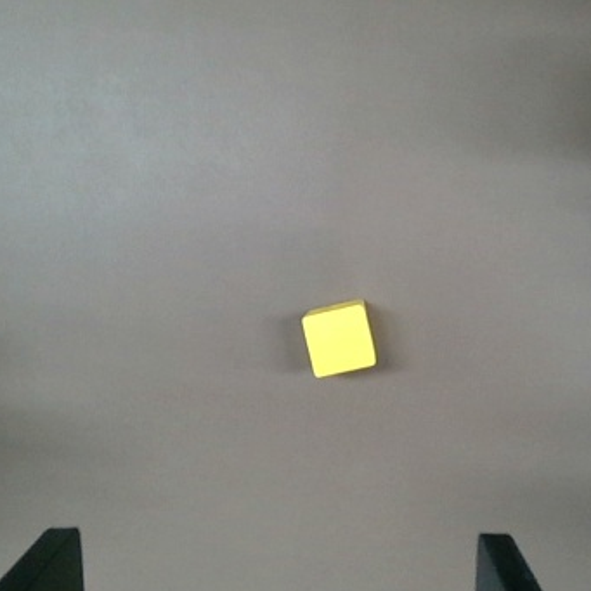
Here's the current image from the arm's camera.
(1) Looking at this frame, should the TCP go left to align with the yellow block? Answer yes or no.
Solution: no
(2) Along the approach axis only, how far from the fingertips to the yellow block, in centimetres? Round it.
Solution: approx. 36 cm
